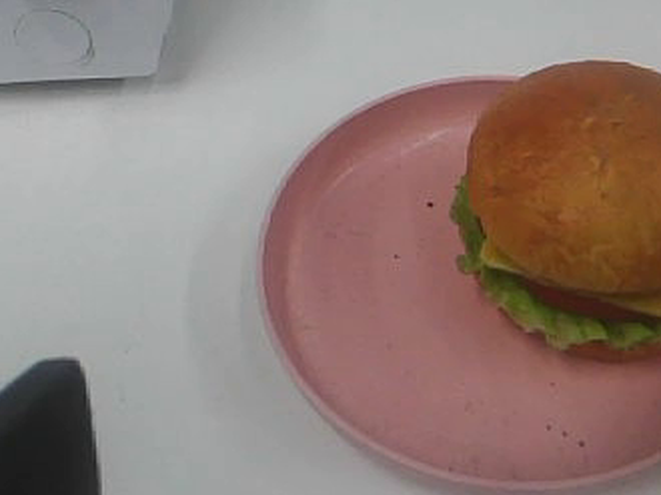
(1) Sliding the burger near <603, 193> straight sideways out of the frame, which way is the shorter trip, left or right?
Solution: Right
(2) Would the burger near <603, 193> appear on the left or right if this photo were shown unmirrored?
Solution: Right
